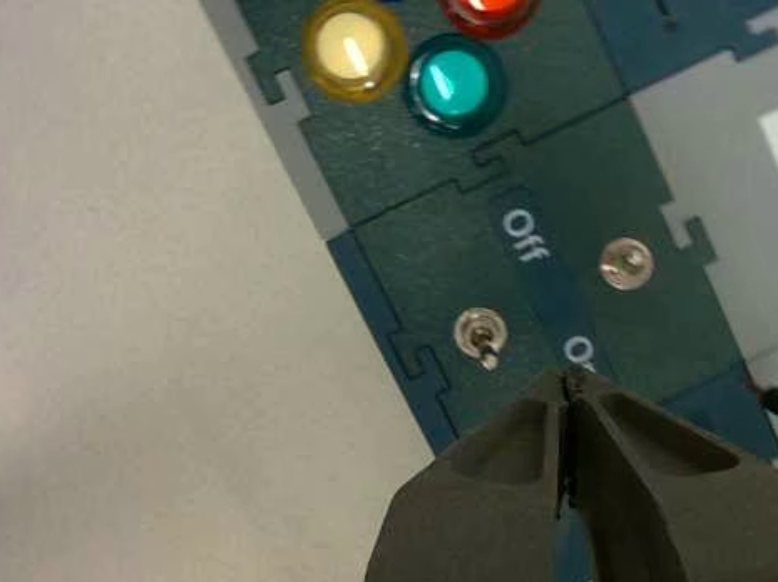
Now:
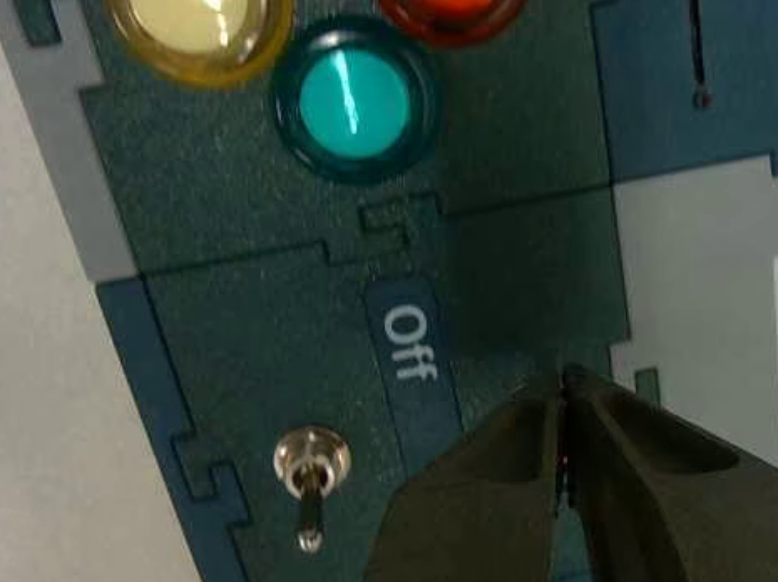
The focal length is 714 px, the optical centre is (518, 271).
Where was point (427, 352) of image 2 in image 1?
[537, 239]
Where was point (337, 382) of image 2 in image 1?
[483, 273]
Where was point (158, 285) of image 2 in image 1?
[361, 232]
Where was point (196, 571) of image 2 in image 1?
[422, 433]
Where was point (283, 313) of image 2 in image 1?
[440, 233]
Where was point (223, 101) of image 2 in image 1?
[378, 107]
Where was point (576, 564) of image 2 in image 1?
[685, 381]
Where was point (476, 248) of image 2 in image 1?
[550, 161]
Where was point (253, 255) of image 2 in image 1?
[414, 198]
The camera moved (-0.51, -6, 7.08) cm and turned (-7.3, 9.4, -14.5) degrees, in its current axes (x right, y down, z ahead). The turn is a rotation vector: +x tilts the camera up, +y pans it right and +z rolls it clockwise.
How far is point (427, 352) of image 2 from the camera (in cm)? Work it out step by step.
In image 1: (537, 239)
Lens distortion: small
With the camera's turn undone = (537, 239) rotated by (7.3, -9.4, 14.5) degrees = (439, 138)
Parallax in y = 138 - 352 = -214 px
Pixels from centre = 138 - 271 = -133 px
Depth = (focal length * move down - pixels from centre * move ahead) / parallax = (714 * (-6) - (-133) * 7.08) / (-214) = (-4284 - (-941.64)) / (-214) = -3342.36 / (-214) = 15.6 cm
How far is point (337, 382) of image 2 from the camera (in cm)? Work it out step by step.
In image 1: (483, 273)
Lens distortion: small
With the camera's turn undone = (483, 273) rotated by (7.3, -9.4, 14.5) degrees = (376, 157)
Parallax in y = 157 - 382 = -225 px
Pixels from centre = 157 - 271 = -114 px
Depth = (focal length * move down - pixels from centre * move ahead) / parallax = (714 * (-6) - (-114) * 7.08) / (-225) = (-4284 - (-807.12)) / (-225) = -3476.88 / (-225) = 15.5 cm
